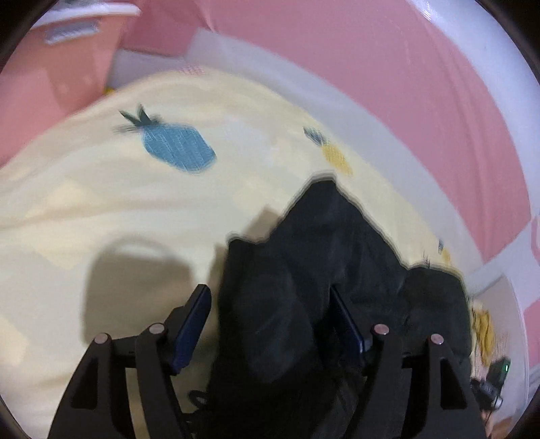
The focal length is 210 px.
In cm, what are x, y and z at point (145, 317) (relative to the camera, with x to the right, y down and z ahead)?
(-8.9, 6.3, 12.4)

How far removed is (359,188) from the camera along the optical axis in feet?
1.63

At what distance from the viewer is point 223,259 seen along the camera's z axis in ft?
0.63

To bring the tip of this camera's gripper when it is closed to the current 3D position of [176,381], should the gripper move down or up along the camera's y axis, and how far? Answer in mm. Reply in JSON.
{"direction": "down", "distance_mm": 72}

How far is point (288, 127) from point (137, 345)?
19.65 inches

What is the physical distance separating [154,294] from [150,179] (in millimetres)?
123

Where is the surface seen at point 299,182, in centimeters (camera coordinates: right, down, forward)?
(5.7, -8.6, 34.8)

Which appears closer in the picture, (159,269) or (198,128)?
(159,269)

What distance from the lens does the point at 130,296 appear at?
12.6 cm

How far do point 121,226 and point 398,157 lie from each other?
0.75 m

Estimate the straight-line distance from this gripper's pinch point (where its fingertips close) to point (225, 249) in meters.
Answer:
0.08

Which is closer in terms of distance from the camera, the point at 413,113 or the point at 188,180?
the point at 188,180

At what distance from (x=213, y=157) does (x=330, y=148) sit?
38.2 centimetres

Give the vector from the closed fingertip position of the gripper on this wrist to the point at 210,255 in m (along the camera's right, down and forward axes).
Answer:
(-0.052, -0.013, 0.054)

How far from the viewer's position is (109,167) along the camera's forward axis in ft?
0.55

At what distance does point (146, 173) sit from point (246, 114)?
0.910ft

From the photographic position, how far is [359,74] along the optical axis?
431 mm

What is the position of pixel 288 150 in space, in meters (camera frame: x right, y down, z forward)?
(0.043, -0.162, 0.391)

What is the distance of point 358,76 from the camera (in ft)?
1.43

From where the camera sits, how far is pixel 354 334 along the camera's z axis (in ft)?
0.24

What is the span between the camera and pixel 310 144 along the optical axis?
0.47 metres

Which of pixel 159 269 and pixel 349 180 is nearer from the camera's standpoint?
pixel 159 269

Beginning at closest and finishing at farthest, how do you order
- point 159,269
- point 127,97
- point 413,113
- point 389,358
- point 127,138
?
point 389,358, point 159,269, point 127,138, point 127,97, point 413,113

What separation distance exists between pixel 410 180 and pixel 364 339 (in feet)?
2.49

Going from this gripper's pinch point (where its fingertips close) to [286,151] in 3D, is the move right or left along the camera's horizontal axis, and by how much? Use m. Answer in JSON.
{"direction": "right", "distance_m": 0.039}

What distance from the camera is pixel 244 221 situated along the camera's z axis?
232 millimetres

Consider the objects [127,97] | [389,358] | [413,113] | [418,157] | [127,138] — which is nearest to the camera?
[389,358]
